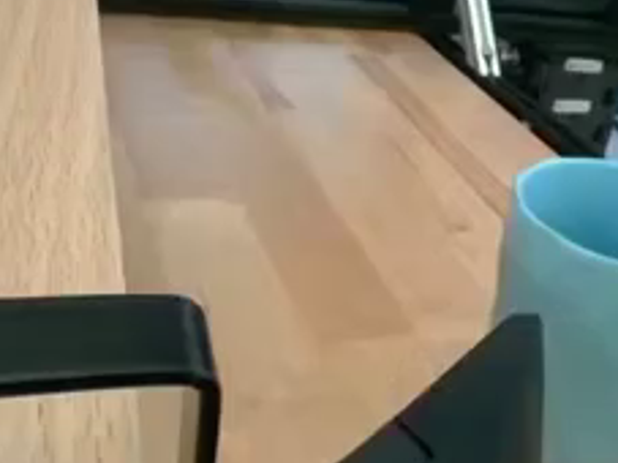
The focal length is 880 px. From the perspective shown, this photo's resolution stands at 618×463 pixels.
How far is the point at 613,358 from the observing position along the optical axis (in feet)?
0.957

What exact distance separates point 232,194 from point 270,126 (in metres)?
0.099

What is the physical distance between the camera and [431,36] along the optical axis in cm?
79.4

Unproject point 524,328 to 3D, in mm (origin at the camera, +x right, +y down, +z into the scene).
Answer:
(23, 11, 94)

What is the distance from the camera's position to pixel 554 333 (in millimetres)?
298

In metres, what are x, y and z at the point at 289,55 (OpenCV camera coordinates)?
(-0.012, -0.134, 0.689)

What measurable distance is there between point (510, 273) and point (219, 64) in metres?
0.389

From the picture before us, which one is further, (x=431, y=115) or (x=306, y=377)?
(x=431, y=115)

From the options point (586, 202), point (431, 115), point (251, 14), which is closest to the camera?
point (586, 202)

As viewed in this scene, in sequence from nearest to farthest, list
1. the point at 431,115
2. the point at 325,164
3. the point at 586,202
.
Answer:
the point at 586,202 < the point at 325,164 < the point at 431,115

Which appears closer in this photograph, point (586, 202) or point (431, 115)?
point (586, 202)

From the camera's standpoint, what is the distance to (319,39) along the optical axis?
2.415 feet

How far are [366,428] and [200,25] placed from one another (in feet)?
1.523

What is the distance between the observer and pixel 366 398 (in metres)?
0.349

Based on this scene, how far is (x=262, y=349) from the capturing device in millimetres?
369

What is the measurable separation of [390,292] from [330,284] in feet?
0.091

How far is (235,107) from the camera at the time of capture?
587mm

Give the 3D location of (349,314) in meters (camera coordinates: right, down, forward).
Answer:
(0.019, 0.037, 0.400)

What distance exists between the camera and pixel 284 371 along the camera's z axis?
0.358m

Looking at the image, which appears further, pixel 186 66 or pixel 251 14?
pixel 251 14

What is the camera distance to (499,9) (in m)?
0.821

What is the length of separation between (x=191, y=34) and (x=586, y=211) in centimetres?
43.0
